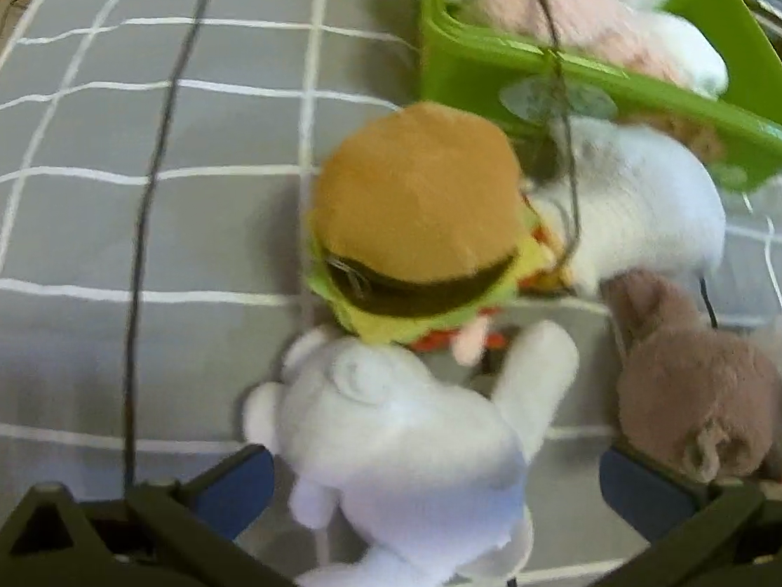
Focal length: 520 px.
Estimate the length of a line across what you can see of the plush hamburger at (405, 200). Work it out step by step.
Physical size ≈ 7.2 cm
Opposite edges: (376, 120), (453, 330)
Apparent size = √((453 - 376)² + (330 - 120)²) = 224 px
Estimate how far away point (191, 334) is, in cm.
17.8
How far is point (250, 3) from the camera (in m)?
0.243
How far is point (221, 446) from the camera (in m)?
0.169
